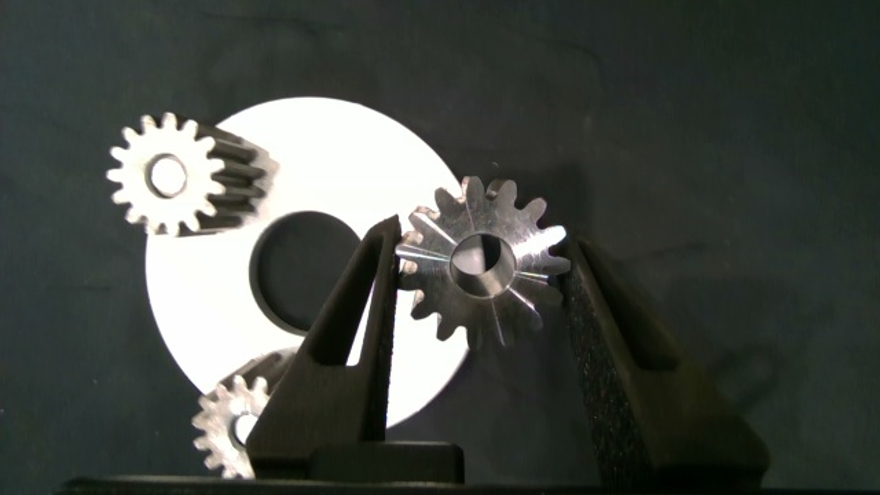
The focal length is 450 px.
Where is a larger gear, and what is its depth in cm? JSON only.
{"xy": [469, 289], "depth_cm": 10.9}
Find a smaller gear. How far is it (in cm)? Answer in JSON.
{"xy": [234, 406], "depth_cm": 15.5}
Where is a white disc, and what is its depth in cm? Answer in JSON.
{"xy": [359, 171], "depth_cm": 17.5}
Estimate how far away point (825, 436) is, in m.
0.178
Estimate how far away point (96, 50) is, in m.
0.183
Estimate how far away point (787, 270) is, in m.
0.173
